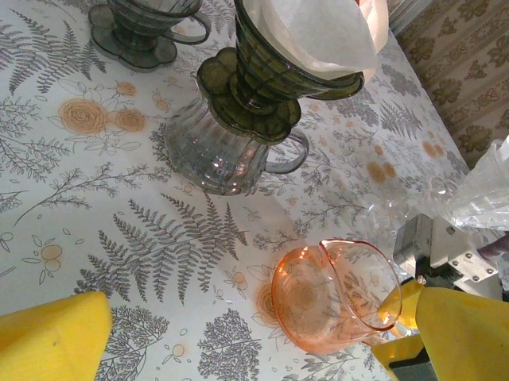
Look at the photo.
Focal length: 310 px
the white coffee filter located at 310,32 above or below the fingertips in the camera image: Above.
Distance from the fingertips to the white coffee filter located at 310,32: 22 centimetres.
